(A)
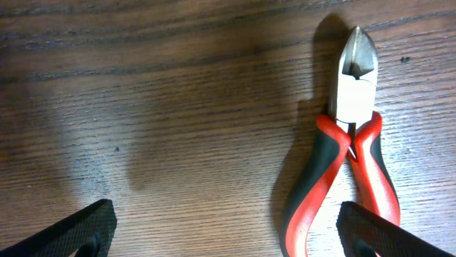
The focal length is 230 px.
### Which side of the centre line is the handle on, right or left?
right

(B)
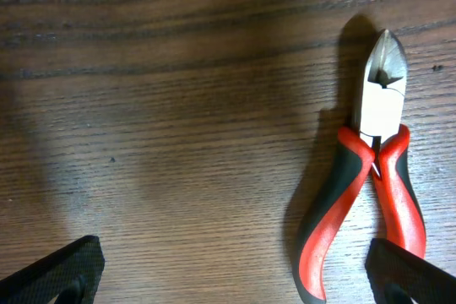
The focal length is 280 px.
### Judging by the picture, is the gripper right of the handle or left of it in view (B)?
left

